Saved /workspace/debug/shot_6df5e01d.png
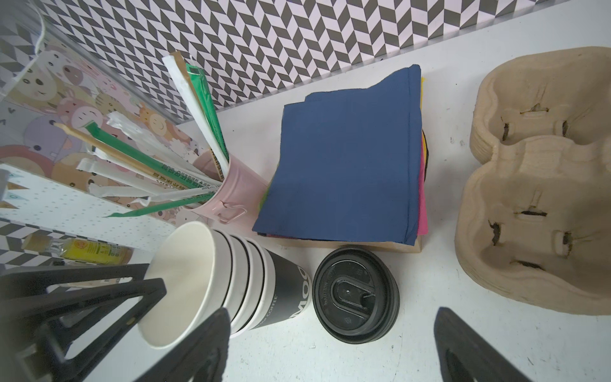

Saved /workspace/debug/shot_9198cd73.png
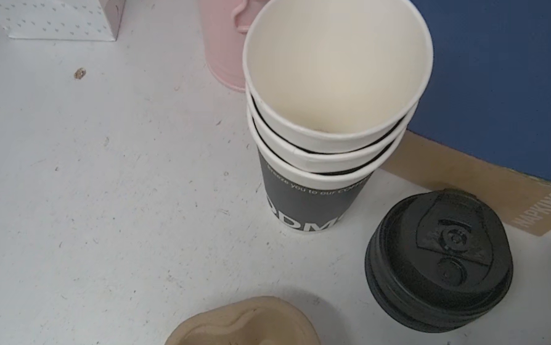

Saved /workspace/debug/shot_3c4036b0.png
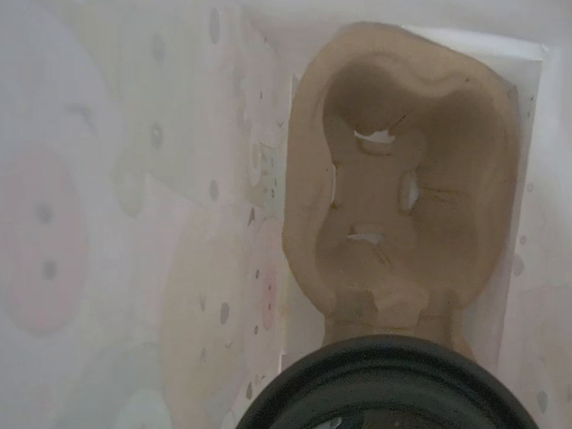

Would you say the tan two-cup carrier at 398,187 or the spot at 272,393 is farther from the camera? The tan two-cup carrier at 398,187
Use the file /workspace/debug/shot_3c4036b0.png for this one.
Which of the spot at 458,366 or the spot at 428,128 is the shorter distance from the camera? The spot at 458,366
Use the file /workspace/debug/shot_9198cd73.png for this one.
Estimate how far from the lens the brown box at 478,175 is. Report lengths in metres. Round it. 0.31 meters
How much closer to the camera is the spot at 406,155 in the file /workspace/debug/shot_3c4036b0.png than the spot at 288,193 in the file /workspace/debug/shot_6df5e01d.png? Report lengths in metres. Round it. 0.07 meters
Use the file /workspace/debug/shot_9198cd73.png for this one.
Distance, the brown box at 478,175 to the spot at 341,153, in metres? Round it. 0.14 meters
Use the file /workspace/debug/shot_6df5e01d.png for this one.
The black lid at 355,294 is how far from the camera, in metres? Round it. 0.21 meters
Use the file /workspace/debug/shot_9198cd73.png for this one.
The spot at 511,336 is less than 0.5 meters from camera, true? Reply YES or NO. YES
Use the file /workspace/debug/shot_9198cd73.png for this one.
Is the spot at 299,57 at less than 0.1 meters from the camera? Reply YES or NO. NO
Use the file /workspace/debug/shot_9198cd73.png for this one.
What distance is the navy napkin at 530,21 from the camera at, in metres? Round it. 0.35 meters
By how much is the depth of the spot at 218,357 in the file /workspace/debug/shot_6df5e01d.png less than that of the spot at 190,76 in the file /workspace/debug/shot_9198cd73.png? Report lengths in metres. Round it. 0.31 meters
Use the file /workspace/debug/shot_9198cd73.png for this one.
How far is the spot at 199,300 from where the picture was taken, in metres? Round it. 0.30 meters
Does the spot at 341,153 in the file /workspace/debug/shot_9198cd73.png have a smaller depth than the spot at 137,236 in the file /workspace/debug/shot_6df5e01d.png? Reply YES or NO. YES
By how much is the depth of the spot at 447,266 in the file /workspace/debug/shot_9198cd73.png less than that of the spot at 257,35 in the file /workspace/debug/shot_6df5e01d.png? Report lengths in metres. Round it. 0.14 meters
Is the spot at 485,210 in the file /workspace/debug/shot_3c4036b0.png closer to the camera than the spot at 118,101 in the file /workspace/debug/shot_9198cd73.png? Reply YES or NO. YES
